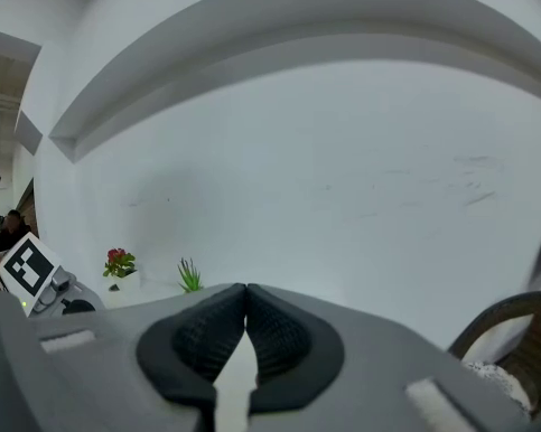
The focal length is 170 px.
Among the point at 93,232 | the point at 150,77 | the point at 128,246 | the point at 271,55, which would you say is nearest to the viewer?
the point at 271,55

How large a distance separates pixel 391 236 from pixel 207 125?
0.539 m

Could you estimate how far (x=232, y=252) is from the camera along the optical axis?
43.2 cm

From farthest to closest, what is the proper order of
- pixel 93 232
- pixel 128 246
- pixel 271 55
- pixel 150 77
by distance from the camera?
pixel 93 232 → pixel 128 246 → pixel 150 77 → pixel 271 55

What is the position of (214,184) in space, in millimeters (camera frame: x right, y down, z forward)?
(-144, -82, 413)

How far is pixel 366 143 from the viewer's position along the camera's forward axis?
0.343 meters

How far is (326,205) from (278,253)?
0.161 meters

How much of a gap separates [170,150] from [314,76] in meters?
0.443

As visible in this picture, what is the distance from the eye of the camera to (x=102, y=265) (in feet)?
1.881

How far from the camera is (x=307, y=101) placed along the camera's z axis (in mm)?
347

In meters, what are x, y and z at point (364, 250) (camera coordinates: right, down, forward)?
(0.222, 0.082, 0.379)

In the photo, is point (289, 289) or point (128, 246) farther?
point (128, 246)

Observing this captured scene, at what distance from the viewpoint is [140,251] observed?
19.58 inches

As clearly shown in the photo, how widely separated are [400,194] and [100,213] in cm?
106.1

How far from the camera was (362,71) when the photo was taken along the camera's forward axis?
0.311 m

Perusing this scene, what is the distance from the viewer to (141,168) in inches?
17.67

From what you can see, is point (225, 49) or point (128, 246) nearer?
point (225, 49)

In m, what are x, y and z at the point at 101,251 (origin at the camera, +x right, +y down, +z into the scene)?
(-0.780, 0.189, 0.559)

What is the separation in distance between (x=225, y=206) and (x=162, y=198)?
0.216m

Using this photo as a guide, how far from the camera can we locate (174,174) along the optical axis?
1.410 ft

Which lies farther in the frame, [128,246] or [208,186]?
[128,246]

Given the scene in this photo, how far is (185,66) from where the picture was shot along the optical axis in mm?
372

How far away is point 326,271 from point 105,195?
0.847m
